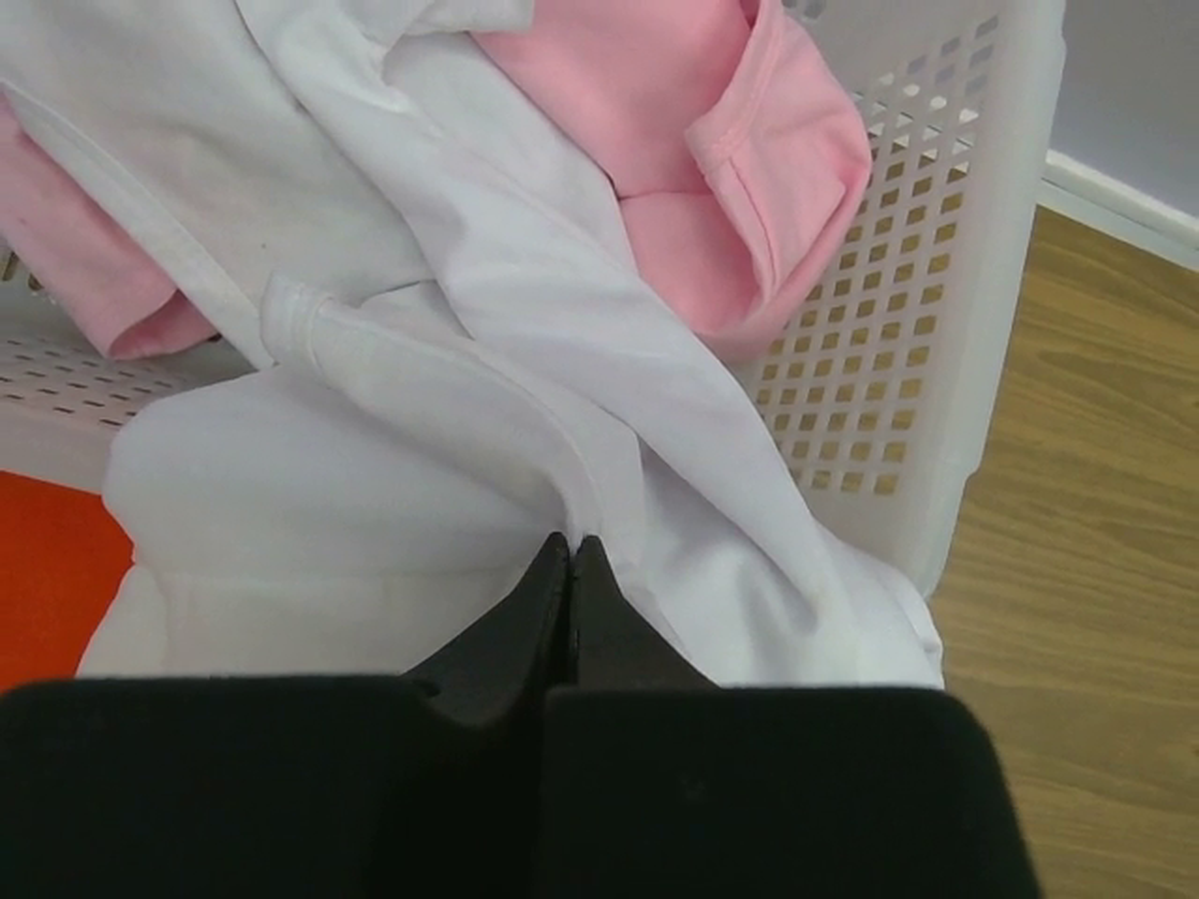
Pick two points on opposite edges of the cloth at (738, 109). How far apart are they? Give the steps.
True size ≈ 7.7 cm
Edge pixels: (618, 194), (817, 54)
Size in pixels = √((817 - 618)² + (194 - 54)²) = 243 px
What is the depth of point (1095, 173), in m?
0.36
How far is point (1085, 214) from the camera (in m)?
0.36
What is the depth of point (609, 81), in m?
0.22
